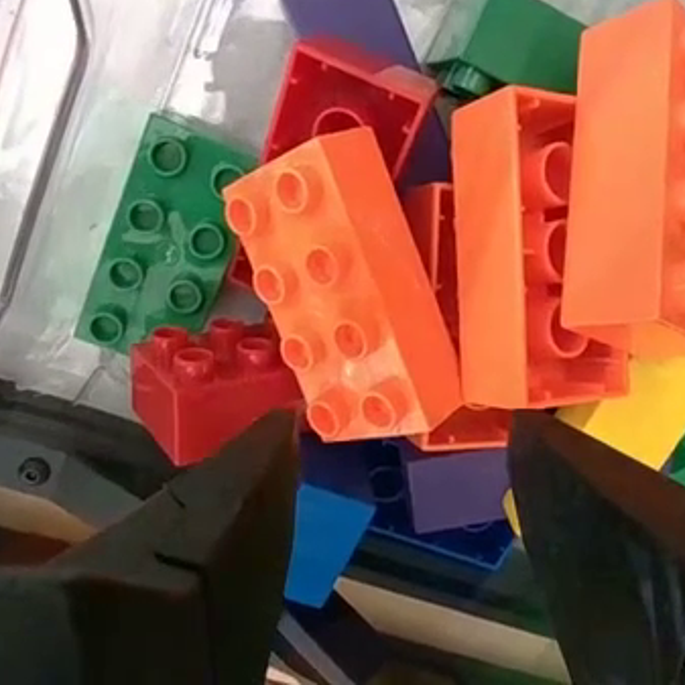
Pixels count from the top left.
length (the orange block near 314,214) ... 5.7 cm
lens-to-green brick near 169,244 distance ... 17.0 cm
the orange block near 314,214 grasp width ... 3.1 cm
